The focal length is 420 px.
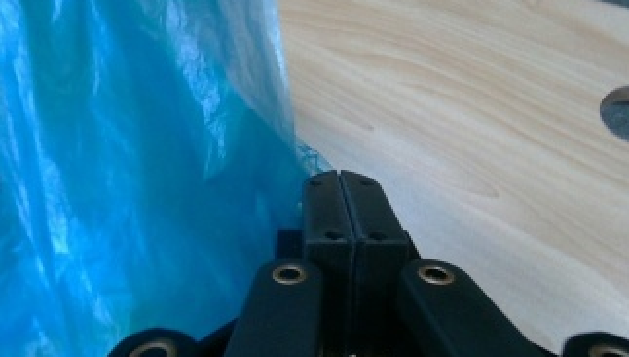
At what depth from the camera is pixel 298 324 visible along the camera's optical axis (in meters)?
0.060

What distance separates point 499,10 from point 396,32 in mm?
83

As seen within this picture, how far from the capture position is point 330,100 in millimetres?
342

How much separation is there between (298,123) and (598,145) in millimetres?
204

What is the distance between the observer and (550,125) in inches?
11.53

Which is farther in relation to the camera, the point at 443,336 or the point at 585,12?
the point at 585,12

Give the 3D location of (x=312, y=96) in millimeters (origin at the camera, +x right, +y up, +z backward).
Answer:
(-2, 66, -347)

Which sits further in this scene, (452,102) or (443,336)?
(452,102)

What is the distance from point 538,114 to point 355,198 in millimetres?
254

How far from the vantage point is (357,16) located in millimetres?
383

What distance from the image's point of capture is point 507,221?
26.6 cm

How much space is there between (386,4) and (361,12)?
0.023 metres

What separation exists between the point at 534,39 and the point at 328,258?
1.068 ft

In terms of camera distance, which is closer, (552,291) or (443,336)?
(443,336)

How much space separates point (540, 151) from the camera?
0.936 feet

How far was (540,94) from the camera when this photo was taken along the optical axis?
30.7 cm

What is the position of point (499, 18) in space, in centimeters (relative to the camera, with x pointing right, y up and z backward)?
(14.9, 12.9, -35.0)

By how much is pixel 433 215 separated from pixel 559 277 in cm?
7.8

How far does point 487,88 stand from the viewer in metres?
0.318

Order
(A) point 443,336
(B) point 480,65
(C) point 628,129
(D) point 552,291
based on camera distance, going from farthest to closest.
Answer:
1. (B) point 480,65
2. (C) point 628,129
3. (D) point 552,291
4. (A) point 443,336

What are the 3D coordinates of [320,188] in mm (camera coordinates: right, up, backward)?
(1, -2, -103)

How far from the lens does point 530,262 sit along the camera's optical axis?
0.251m

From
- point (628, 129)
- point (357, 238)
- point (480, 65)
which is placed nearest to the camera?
point (357, 238)
